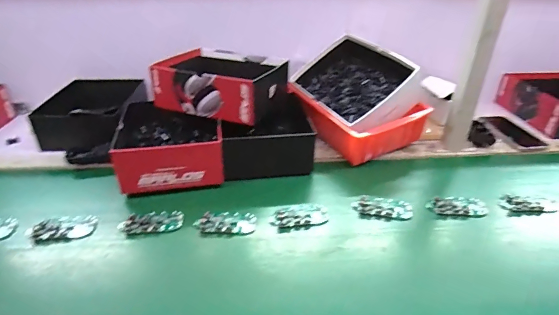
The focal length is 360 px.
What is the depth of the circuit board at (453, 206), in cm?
64.1
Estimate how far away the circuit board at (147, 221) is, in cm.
59.8
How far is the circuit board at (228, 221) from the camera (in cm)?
60.0
